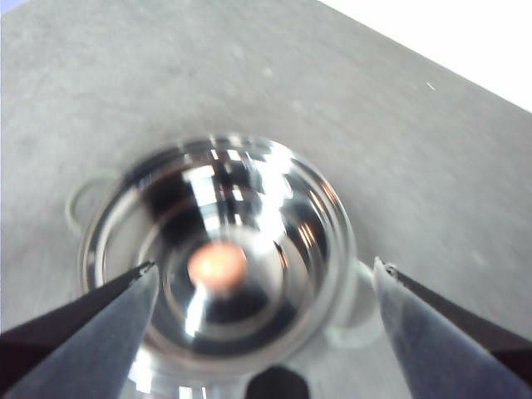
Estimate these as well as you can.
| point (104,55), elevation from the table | 0.00 metres |
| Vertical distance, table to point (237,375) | 0.13 metres |
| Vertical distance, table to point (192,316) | 0.04 metres |
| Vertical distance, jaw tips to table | 0.31 metres |
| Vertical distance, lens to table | 0.44 metres |
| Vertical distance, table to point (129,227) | 0.11 metres |
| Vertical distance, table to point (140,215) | 0.11 metres |
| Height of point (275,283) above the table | 0.03 metres |
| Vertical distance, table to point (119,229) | 0.12 metres |
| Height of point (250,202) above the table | 0.09 metres |
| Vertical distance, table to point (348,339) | 0.00 metres |
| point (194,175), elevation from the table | 0.12 metres |
